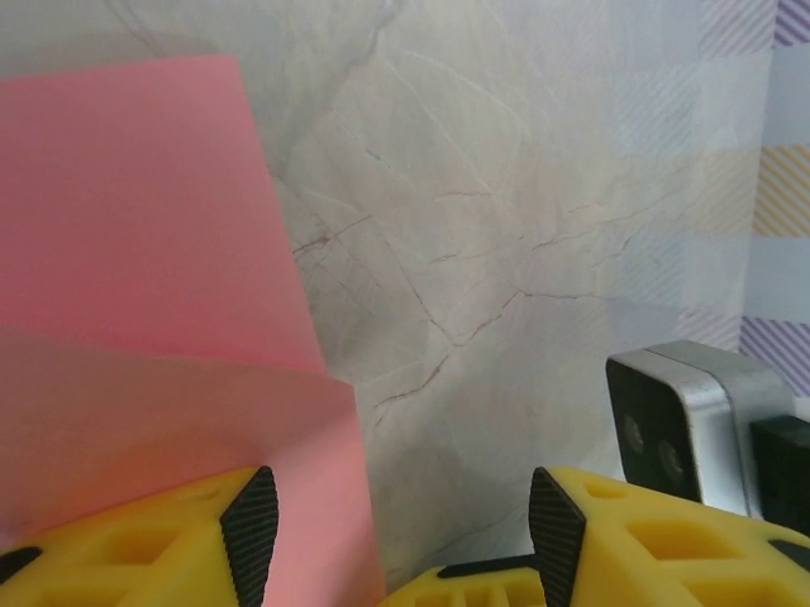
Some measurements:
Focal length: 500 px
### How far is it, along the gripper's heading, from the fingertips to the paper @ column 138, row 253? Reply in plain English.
The paper @ column 138, row 253: 0.7 cm.

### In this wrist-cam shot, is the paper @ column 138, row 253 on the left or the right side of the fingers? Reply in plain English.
left

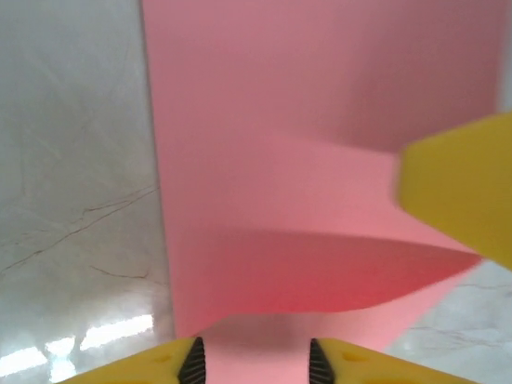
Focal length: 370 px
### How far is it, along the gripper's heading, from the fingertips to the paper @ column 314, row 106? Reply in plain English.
The paper @ column 314, row 106: 6.4 cm.

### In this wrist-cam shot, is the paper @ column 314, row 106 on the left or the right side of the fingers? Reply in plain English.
right

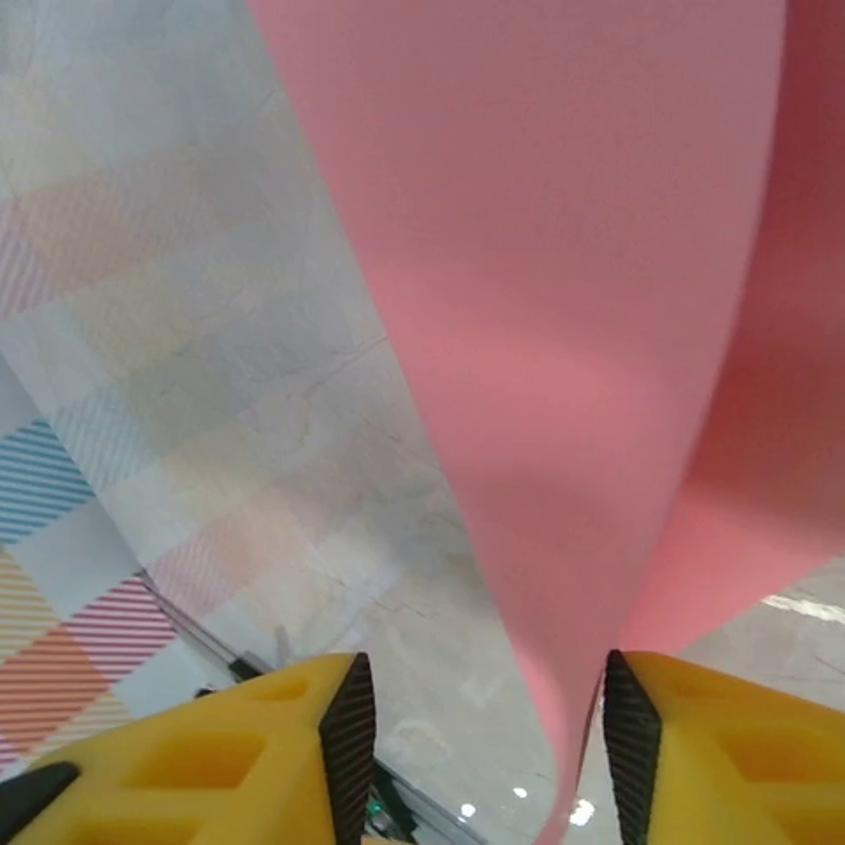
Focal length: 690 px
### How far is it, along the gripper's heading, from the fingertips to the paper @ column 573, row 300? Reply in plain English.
The paper @ column 573, row 300: 4.1 cm.

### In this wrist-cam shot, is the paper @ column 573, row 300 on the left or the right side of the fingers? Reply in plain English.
right

